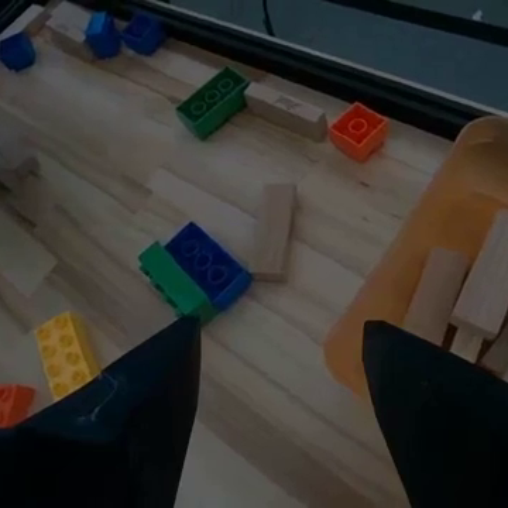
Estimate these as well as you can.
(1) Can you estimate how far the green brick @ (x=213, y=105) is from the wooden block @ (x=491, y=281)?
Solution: 26.6 centimeters
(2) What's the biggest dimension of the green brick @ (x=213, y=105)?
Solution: 6.9 centimeters
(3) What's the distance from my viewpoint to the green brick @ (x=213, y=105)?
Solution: 40.4 centimeters
